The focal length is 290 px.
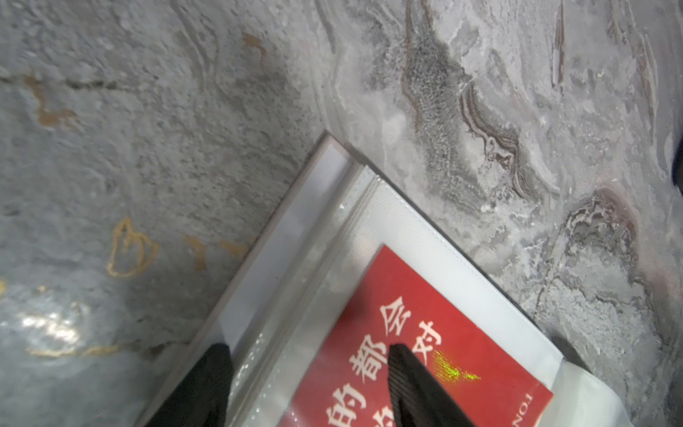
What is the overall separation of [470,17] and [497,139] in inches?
2.33

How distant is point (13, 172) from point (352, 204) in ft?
0.33

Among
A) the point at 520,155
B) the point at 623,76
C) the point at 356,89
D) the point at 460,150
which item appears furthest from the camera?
the point at 623,76

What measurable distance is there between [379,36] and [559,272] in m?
0.18

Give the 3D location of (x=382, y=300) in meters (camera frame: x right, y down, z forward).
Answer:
(0.015, 0.032, 0.115)

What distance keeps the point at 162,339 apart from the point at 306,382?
50mm

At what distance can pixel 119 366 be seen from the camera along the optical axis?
0.08 meters

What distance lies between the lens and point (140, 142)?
8.0 centimetres

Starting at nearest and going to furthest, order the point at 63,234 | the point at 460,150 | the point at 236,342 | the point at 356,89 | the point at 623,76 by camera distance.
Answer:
the point at 63,234 < the point at 236,342 < the point at 356,89 < the point at 460,150 < the point at 623,76

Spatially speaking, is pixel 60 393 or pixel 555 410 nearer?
pixel 60 393

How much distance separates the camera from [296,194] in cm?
10.2

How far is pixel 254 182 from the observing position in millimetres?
96

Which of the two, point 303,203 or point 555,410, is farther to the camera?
point 555,410

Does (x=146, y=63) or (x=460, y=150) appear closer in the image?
(x=146, y=63)

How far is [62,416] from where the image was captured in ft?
0.25

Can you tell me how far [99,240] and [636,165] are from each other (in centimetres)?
35.2

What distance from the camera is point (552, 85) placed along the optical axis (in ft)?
0.61

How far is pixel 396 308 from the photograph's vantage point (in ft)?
0.39

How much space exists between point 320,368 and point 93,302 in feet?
0.25

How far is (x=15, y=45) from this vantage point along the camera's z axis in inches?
2.50

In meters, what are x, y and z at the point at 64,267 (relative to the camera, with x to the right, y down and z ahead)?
(-0.077, 0.014, 0.073)

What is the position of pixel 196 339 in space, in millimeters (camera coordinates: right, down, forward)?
(-47, 38, 90)

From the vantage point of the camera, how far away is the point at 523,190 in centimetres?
17.8
